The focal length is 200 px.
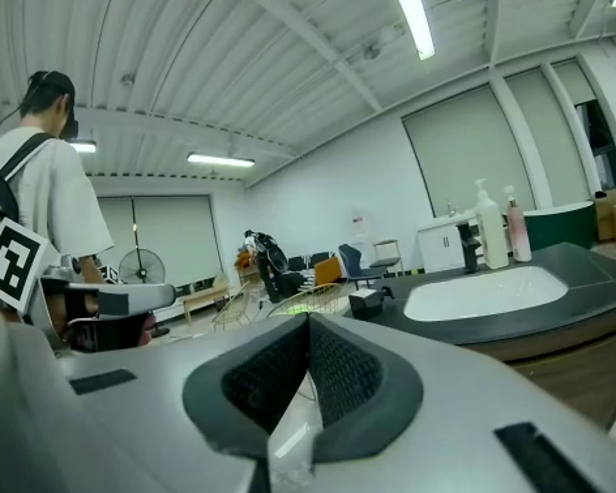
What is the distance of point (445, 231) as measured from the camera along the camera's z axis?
222.5 centimetres

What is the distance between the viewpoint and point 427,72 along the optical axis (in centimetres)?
195.2

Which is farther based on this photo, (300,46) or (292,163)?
(292,163)

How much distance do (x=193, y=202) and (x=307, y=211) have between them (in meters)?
2.560

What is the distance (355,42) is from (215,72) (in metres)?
1.571

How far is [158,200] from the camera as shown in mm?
3431

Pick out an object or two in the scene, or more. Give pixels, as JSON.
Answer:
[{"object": "white shirt", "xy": [47, 202]}]

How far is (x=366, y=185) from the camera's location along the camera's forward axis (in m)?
3.223

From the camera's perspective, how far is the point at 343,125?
9.869 ft

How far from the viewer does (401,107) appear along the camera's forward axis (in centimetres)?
259.3

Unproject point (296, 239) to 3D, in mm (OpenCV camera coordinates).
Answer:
(-241, -152, 4248)

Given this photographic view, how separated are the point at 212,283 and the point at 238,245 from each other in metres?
1.052

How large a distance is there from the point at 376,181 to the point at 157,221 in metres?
4.286

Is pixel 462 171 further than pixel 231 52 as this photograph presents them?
Yes

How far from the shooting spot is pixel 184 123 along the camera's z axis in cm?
210.9

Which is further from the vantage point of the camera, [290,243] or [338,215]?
[290,243]

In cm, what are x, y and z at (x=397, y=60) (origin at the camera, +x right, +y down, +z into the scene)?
(117.7, -237.3, 173.9)

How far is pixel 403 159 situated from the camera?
9.126 feet
